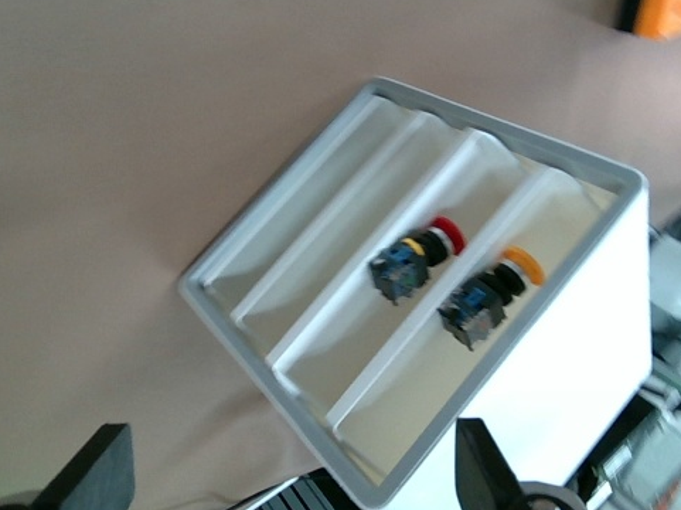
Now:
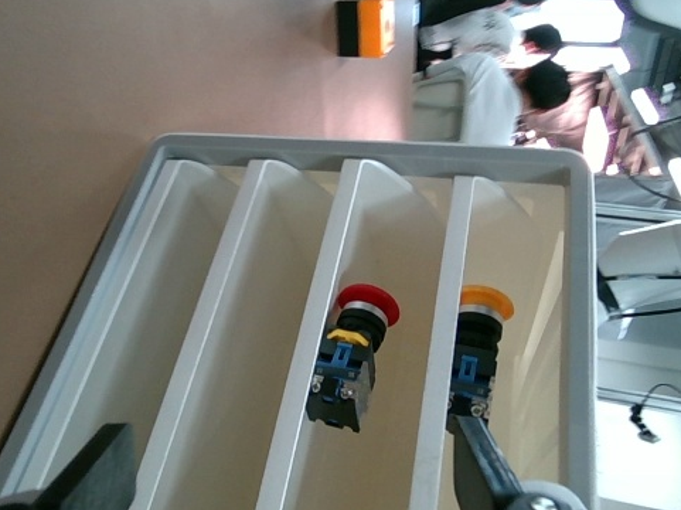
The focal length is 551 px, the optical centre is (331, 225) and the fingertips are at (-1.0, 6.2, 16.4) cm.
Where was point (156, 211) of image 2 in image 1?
[350, 128]
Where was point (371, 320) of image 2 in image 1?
[437, 243]
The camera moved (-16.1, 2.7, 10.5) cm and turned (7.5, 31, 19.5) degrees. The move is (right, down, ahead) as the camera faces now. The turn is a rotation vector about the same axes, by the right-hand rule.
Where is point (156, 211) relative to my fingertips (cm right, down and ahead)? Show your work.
Match in image 1: (350, 128)
Lens distortion: small
With the camera's turn undone = (350, 128) rotated by (-7.5, -31, -19.5) degrees = (6, 248)
Disparity in x = 6 − 156 = -150 px
Pixels from centre = 6 − 331 = -325 px
Depth = (focal length × move right − pixels from centre × move ahead) / disparity = (551 × (-16.1) − (-325) × 10.5) / (-150) = (-8871.1 − (-3412.5)) / (-150) = -5458.6 / (-150) = 36.4 cm
Right of the camera = (x − centre x) × depth / focal length = (156 − 331) × 36.4 / 551 = -11.6 cm
Down from the camera = (y − centre y) × depth / focal length = (211 − 225) × 36.4 / 551 = -0.9 cm
From the fingertips = (right, down, depth) − fingertips = (-11.6, -0.9, 36.4) − (-1.0, 6.2, 16.4) = (-10.6, -7.1, 20.0) cm
Between the fingers? no
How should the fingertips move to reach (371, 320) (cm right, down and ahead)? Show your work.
Match in image 1: (437, 243)
Lens distortion: small
With the camera's turn undone = (437, 243) rotated by (-7.5, -31, -19.5) degrees = (148, 333)
Disparity in x = 148 − 371 = -223 px
Pixels from centre = 148 − 331 = -183 px
Depth = (focal length × move right − pixels from centre × move ahead) / disparity = (551 × (-16.1) − (-183) × 10.5) / (-223) = (-8871.1 − (-1921.5)) / (-223) = -6949.6 / (-223) = 31.2 cm
Right of the camera = (x − centre x) × depth / focal length = (371 − 331) × 31.2 / 551 = 2.3 cm
Down from the camera = (y − centre y) × depth / focal length = (320 − 225) × 31.2 / 551 = 5.4 cm
From the fingertips = (right, down, depth) − fingertips = (2.3, 5.4, 31.2) − (-1.0, 6.2, 16.4) = (3.3, -0.8, 14.8) cm
Between the fingers? no
